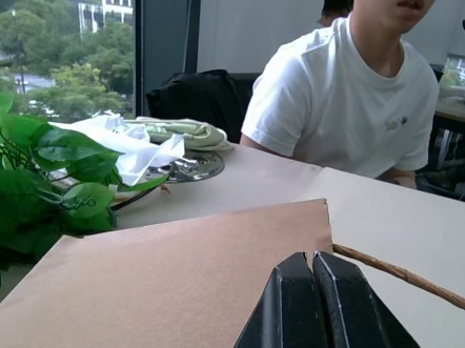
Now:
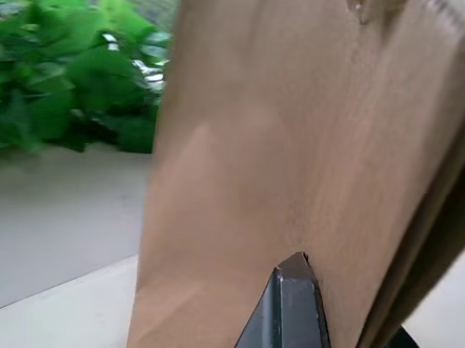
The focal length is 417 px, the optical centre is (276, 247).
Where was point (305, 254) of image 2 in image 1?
on the gripper
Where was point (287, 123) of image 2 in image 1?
out of view
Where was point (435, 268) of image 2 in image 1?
on the gripper
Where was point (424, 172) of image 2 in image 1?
moved
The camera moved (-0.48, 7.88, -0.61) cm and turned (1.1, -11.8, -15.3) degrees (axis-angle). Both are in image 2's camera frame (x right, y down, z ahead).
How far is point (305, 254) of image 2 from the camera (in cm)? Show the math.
Match in image 1: it moves with the camera, so can't triangulate
Depth by eye ≈ 9.2 cm
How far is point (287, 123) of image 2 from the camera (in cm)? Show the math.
Match in image 1: out of view, so can't triangulate
Depth by eye ≈ 11.4 cm
